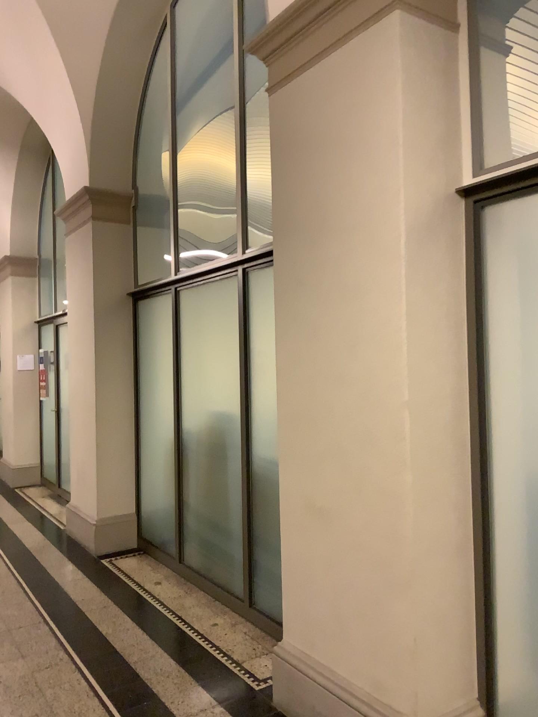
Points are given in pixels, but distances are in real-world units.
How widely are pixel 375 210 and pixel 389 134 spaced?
0.27 m

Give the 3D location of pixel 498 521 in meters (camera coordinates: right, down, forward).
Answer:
(0.86, 0.64, 2.23)

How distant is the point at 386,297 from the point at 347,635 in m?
1.33

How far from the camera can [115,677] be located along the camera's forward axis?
2.95 metres

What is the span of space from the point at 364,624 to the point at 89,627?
1.99 metres

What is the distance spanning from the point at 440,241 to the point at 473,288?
0.23 m

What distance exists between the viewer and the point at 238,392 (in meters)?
3.66

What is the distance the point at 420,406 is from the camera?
84.1 inches

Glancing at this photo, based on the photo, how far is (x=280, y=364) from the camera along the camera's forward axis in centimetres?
270

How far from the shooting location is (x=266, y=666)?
2961 millimetres

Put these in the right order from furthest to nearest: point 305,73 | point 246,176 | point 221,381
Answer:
1. point 221,381
2. point 246,176
3. point 305,73

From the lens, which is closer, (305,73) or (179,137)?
(305,73)

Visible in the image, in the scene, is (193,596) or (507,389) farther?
(193,596)

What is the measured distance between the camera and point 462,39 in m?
2.23

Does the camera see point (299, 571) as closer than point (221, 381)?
Yes

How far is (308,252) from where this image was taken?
100 inches

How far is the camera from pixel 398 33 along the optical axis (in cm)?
214

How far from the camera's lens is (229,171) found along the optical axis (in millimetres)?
3809

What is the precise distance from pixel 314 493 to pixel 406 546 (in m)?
0.53

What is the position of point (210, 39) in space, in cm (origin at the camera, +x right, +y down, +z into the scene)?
(-39, -210, 403)

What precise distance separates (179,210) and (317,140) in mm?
2105

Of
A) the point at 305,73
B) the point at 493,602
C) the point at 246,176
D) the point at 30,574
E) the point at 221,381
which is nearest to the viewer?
the point at 493,602

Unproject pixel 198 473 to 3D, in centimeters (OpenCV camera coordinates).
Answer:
(-49, 88, 426)
